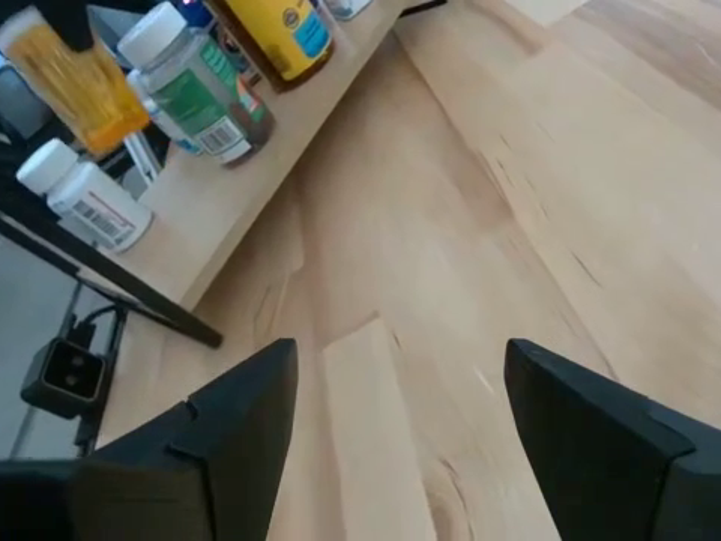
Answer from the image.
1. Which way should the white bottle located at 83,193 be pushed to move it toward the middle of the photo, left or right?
right
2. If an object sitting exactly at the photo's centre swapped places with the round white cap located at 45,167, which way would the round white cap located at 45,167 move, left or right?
right
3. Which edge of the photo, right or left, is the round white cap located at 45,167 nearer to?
left
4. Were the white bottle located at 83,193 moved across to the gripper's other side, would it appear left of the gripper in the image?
no
